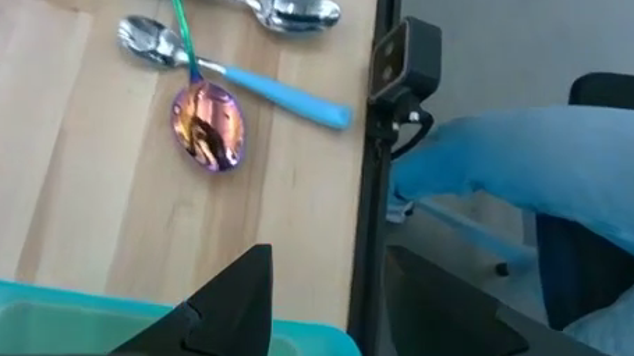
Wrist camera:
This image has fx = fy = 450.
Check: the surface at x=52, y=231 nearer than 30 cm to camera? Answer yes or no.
yes
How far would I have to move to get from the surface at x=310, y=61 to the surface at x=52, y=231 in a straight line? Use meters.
around 0.194 m
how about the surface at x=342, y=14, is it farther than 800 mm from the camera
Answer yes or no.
no
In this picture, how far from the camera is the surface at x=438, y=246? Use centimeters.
around 120.6 cm
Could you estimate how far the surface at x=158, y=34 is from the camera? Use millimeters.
around 273 mm
